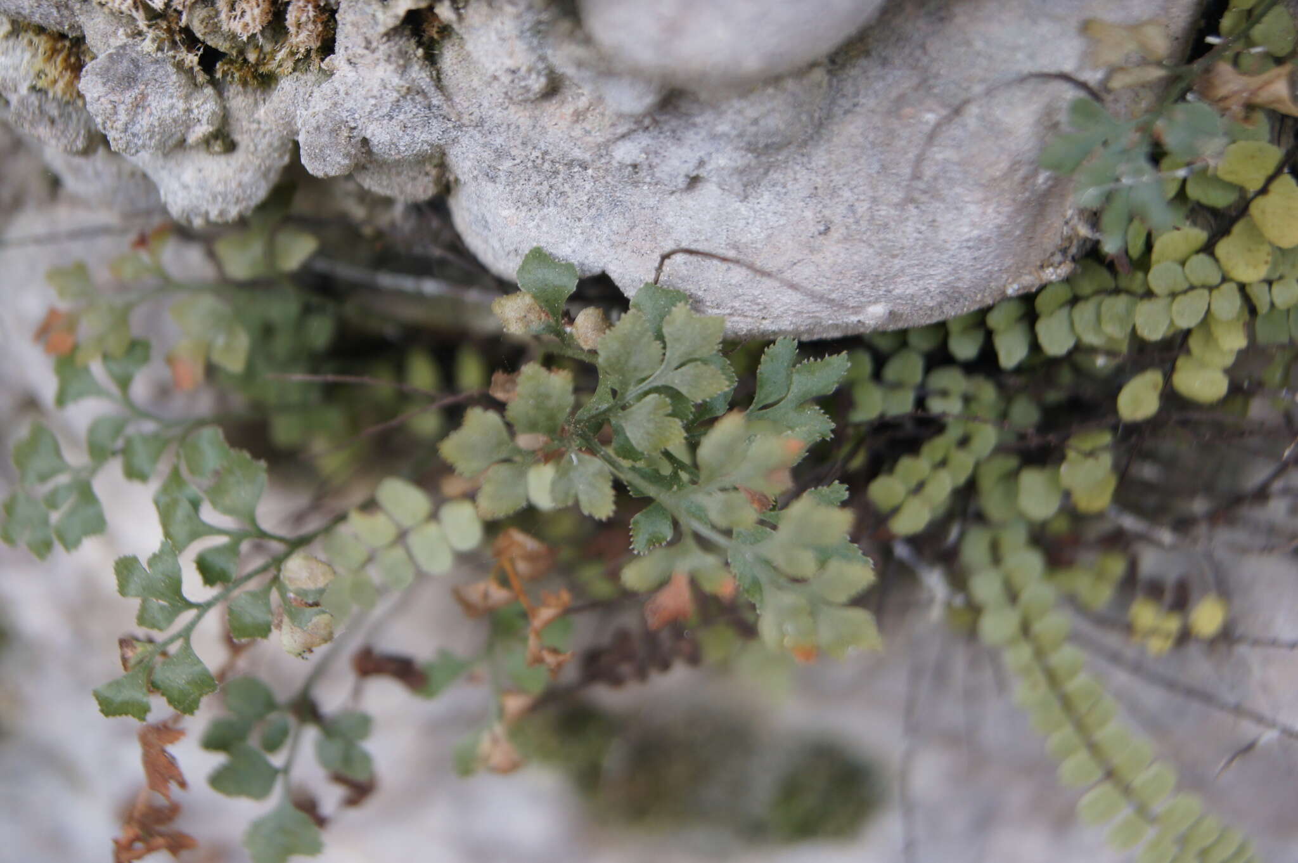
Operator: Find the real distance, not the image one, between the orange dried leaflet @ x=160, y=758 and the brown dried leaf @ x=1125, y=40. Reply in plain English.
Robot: A string stretched from the orange dried leaflet @ x=160, y=758 to the brown dried leaf @ x=1125, y=40 would measure 14.8 cm.
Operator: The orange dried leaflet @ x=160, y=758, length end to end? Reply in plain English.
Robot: Based on the photo, the length of the orange dried leaflet @ x=160, y=758 is estimated at 1.0 cm.
